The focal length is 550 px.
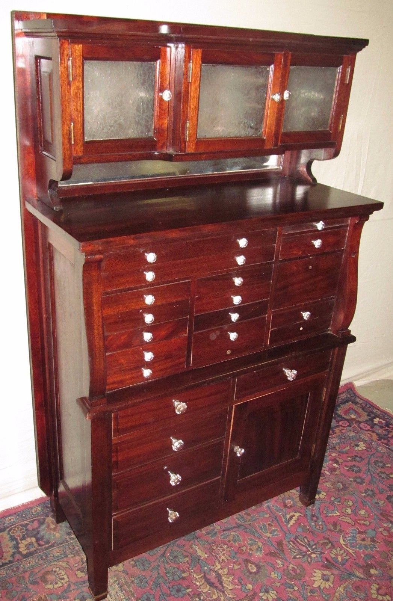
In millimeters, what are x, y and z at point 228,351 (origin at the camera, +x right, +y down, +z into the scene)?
(112, 178, 1926)

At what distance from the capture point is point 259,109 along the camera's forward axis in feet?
6.01

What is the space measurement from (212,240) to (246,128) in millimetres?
421

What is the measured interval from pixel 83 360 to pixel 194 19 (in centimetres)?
132

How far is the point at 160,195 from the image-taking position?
6.24ft

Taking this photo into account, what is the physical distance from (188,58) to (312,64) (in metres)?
0.51

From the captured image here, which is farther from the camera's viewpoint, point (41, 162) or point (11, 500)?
point (11, 500)

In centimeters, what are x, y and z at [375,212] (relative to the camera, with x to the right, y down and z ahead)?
(98, -48, 299)

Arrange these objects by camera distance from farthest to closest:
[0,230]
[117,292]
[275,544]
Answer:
[275,544] > [0,230] > [117,292]

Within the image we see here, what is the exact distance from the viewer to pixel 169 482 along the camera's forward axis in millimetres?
1963

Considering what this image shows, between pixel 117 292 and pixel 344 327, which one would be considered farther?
pixel 344 327

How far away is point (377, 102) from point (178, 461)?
1994 mm

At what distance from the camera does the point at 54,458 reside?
2205mm

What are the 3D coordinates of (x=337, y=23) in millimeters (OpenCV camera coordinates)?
(623, -1227, 2438)

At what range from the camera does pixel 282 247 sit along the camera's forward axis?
1.89m

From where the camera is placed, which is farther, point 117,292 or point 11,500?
point 11,500

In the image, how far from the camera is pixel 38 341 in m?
2.04

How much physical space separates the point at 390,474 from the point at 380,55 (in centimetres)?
204

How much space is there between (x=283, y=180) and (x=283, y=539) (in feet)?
4.89

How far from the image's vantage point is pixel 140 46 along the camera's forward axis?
5.05 ft

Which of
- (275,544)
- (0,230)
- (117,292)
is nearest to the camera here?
(117,292)

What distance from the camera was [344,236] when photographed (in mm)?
2057

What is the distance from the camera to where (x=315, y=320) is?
214cm
